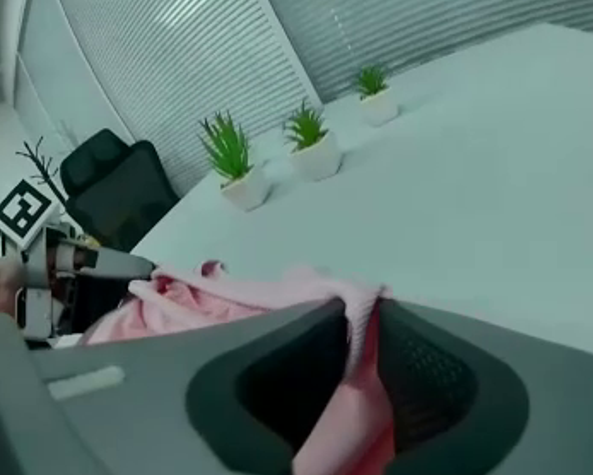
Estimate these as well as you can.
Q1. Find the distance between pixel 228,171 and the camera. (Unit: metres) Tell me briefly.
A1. Somewhere near 0.358m.

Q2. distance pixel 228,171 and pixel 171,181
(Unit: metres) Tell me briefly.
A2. About 1.312m.

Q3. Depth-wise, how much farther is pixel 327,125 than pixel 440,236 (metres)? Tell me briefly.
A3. Around 0.351m, I think.

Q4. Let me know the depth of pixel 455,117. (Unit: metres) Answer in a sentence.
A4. I'd estimate 0.232m.

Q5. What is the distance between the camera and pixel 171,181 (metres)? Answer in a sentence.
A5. I'd say 1.486m.

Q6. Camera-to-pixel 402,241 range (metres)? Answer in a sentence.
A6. It's roughly 0.166m from the lens.

